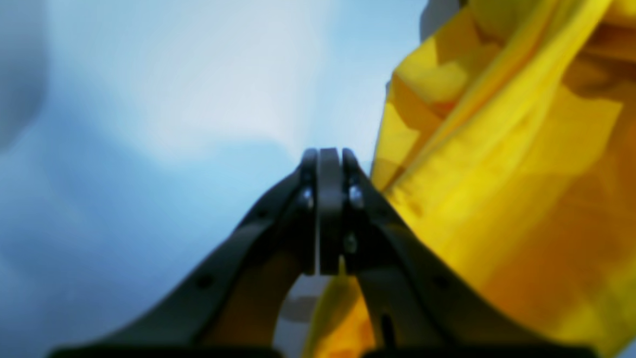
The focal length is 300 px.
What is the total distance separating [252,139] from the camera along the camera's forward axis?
0.158 metres

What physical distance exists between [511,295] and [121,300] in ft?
0.735

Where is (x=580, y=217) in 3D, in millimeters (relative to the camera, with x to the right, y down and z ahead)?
(145, 21, 157)

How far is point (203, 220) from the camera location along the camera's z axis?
16.3cm

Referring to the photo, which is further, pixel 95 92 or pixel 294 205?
pixel 95 92

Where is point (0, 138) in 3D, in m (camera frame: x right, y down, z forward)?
(-0.182, -0.023, 0.171)

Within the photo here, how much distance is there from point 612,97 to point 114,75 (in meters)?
0.269

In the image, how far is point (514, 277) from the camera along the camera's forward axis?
163mm

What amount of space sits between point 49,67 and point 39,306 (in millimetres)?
140

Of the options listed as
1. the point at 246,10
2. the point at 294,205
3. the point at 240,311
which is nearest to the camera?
the point at 240,311

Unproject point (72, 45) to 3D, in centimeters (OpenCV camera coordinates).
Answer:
(-13.4, -7.2, 16.3)

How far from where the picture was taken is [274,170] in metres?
0.159

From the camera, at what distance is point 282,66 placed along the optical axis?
6.04 inches

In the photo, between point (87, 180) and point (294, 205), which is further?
point (87, 180)

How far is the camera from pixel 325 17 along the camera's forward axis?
15.0cm

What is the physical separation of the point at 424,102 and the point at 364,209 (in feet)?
0.310

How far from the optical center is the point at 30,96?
0.552 feet

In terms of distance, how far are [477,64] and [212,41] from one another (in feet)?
0.449

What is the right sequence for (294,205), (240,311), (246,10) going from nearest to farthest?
(240,311) < (294,205) < (246,10)

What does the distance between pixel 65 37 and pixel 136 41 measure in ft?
0.134

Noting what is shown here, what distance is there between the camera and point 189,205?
0.538 feet

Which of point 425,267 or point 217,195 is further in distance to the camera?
point 217,195

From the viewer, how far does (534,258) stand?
6.35 inches
